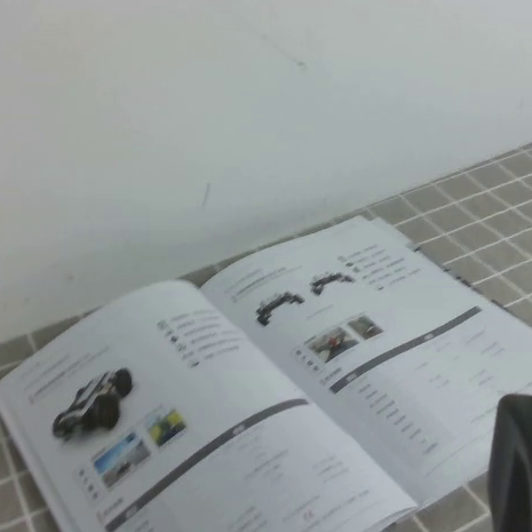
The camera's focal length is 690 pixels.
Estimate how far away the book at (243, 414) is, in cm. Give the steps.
True size ≈ 43.4 cm
Endpoints: (37, 483), (523, 323)
Apparent size = sqrt((523 - 37)^2 + (483 - 323)^2) = 512 px
Depth = focal length * true size / apparent size = 690 * 43.4 / 512 = 58.5 cm
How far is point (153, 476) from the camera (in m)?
0.475
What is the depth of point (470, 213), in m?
0.788
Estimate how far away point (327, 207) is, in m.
0.695
